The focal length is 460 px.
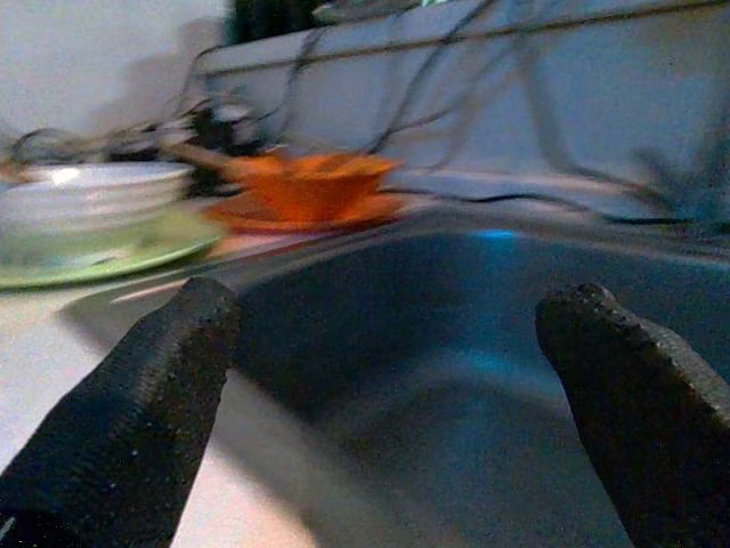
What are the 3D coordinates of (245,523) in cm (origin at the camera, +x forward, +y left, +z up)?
(12.7, 3.3, -7.1)

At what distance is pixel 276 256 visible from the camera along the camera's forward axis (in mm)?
392

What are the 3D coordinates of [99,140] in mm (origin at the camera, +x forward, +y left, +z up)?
(859, 500, 239)

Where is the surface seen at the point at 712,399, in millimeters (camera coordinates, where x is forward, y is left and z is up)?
(61, -46, -18)

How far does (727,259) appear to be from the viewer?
1.200 ft

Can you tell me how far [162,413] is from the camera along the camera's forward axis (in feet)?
0.21

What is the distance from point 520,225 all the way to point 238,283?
29.6cm

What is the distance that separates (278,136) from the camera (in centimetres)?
84.8

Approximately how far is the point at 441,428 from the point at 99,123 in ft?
2.69

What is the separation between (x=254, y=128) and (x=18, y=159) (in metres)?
0.40

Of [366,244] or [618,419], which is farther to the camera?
[366,244]

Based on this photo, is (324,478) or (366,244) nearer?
(324,478)

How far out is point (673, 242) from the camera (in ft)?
1.32

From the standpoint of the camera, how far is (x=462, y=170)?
60.5 cm

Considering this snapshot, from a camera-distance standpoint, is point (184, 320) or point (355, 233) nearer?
point (184, 320)

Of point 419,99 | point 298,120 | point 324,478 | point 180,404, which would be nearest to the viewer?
point 180,404

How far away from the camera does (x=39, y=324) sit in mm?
262

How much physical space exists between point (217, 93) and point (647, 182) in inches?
32.48

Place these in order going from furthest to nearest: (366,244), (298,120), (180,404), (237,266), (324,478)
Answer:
1. (298,120)
2. (366,244)
3. (237,266)
4. (324,478)
5. (180,404)

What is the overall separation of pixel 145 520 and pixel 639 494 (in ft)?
0.24

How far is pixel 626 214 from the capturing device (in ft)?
1.53

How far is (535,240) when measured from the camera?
0.45 m

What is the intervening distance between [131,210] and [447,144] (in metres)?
0.41
